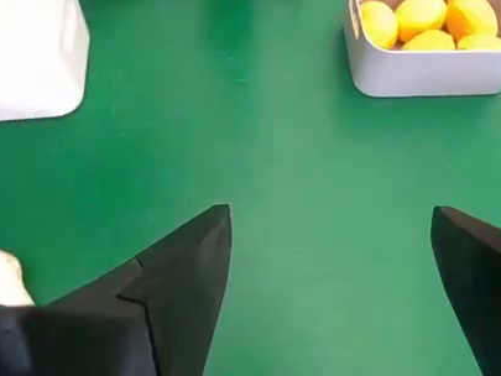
Projected onto the approach axis, the distance from the fingertips to the yellow lemon at (432,40) comes to 34.6 centimeters.
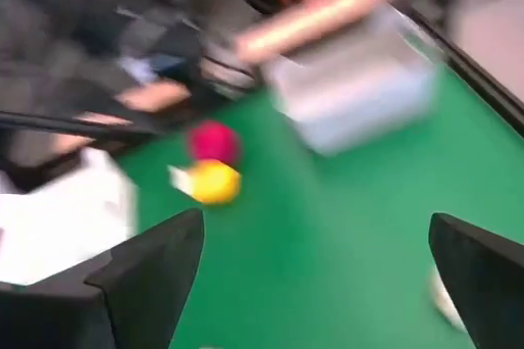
Projected onto the approach axis, the distance from the fingertips to the red fruit comes to 35.7 centimeters.
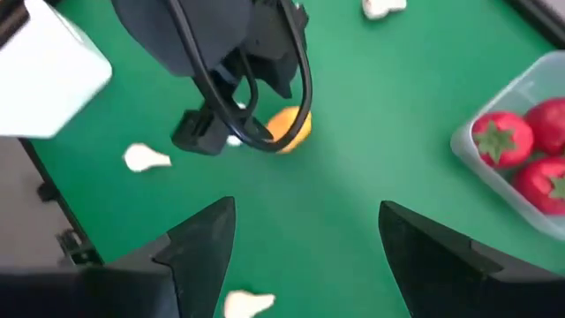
Projected onto the approach axis, the distance from the fingertips to the yellow-orange oval fruit comes to 28.8 centimeters.
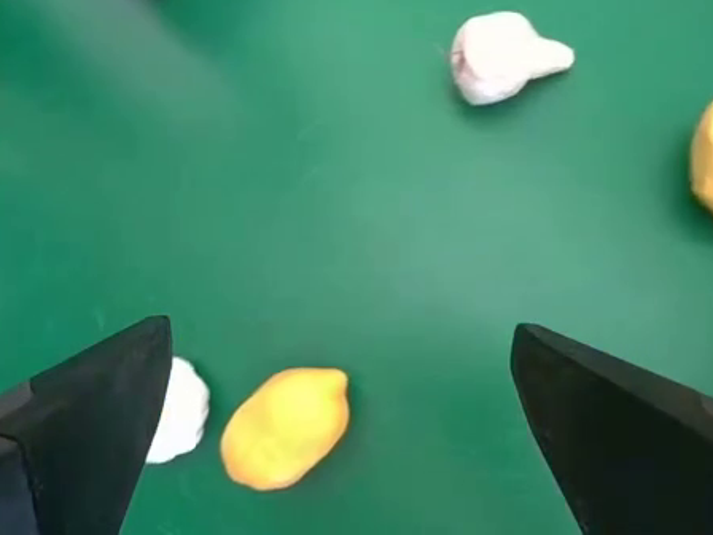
Projected onto the approach axis, the distance from the fingertips to the whitish bulb at (505,56) comes to 18.2 centimeters.
